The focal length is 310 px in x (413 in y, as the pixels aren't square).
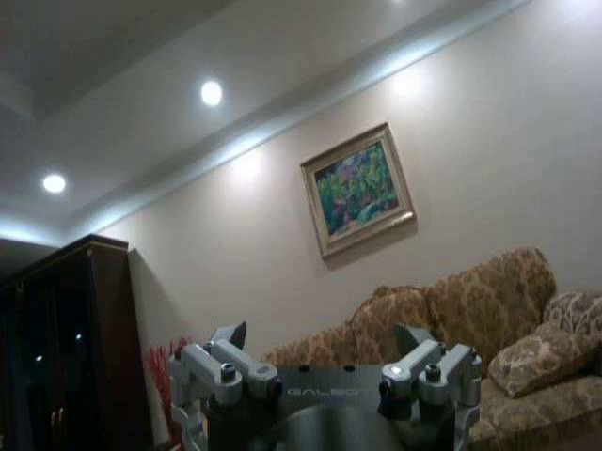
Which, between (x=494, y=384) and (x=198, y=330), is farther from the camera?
(x=198, y=330)

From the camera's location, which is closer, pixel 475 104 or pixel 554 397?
pixel 554 397

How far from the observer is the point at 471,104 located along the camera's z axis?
2482mm

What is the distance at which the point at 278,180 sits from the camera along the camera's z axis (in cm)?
276.1

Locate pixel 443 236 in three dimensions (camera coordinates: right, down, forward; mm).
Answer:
(1106, 32, 2399)

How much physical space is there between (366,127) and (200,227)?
5.427 feet

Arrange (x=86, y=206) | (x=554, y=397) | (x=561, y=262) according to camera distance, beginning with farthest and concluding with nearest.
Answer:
1. (x=86, y=206)
2. (x=561, y=262)
3. (x=554, y=397)

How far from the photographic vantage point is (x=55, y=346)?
8.296 ft

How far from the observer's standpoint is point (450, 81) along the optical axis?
2545 millimetres

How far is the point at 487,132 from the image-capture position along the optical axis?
243.0cm

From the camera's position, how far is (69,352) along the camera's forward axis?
8.212 ft

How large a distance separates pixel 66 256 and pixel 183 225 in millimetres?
965

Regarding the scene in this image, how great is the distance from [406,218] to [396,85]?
894mm

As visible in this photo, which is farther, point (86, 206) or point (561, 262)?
point (86, 206)

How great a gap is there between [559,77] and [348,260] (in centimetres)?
196.0

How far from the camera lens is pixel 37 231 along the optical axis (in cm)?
293.6

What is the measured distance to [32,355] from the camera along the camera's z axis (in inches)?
101.01

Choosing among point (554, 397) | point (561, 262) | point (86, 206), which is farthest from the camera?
point (86, 206)

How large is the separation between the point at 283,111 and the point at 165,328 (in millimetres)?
1851

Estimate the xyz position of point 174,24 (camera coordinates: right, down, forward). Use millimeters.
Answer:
(-816, -981, 1929)

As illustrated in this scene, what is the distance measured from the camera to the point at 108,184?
2948mm

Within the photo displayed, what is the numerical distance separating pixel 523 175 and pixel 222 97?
7.984ft

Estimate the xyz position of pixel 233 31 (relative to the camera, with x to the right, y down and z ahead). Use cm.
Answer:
(-47.4, -102.5, 208.5)
